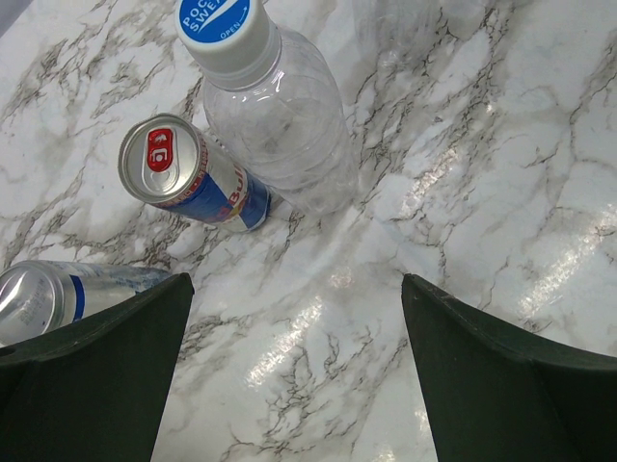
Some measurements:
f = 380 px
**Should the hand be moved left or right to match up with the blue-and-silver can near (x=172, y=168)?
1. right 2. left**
2. left

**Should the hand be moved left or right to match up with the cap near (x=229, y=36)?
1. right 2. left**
2. left

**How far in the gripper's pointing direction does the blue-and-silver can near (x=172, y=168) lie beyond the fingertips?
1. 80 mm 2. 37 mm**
1. 80 mm

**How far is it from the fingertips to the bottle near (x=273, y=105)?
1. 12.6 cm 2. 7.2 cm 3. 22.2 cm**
2. 7.2 cm

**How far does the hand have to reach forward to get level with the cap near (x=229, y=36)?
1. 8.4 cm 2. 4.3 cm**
2. 4.3 cm

